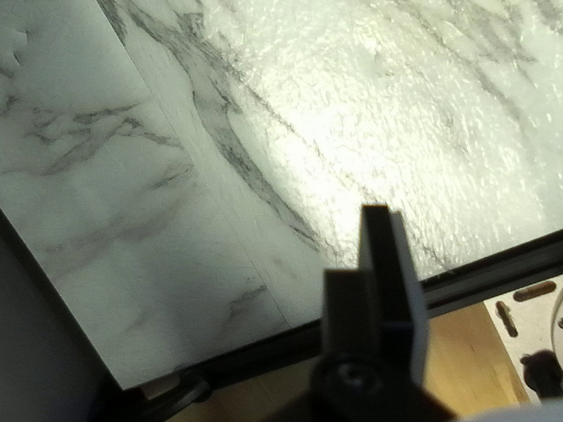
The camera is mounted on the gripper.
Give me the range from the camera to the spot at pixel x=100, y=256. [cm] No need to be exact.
55 centimetres

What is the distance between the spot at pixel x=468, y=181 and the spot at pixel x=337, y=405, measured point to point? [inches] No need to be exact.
16 inches

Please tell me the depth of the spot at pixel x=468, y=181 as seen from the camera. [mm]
472 millimetres

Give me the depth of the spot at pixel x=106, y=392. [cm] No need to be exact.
60 centimetres

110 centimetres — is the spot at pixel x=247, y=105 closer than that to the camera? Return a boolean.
True

